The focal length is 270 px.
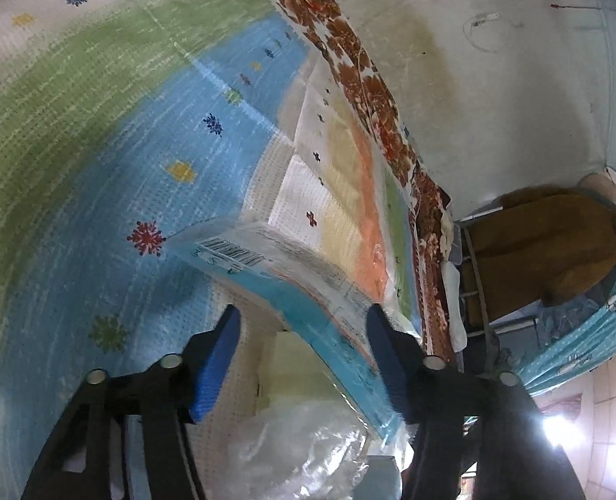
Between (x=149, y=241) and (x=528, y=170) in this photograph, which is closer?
(x=149, y=241)

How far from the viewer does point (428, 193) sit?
109.5 cm

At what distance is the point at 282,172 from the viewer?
0.270 metres

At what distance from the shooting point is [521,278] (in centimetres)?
94.4

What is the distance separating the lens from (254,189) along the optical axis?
0.747ft

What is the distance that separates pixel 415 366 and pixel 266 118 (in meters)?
0.278

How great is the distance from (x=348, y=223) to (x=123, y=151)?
0.292m

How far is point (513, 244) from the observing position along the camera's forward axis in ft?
3.384

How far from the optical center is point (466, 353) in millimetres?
977

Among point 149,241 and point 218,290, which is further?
point 218,290

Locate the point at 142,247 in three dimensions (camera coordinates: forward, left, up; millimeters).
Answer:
(131, 93, 1)

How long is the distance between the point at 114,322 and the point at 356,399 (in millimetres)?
128

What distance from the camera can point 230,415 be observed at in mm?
145

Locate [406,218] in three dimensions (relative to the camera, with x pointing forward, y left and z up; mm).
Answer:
(818, -315, 99)

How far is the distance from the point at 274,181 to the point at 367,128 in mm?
587

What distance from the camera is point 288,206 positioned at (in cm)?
26.4

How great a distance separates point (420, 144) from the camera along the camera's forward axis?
1044mm

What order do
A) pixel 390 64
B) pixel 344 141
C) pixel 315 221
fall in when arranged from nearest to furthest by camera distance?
pixel 315 221 < pixel 344 141 < pixel 390 64

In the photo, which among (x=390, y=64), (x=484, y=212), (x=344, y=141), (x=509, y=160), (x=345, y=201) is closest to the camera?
(x=345, y=201)

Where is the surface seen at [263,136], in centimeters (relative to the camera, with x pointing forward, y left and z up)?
(25.7, 4.6, 11.6)

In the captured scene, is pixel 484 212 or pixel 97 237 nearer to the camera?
pixel 97 237

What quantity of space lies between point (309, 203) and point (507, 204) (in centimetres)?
134.6

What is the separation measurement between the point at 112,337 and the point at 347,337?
12.3 centimetres
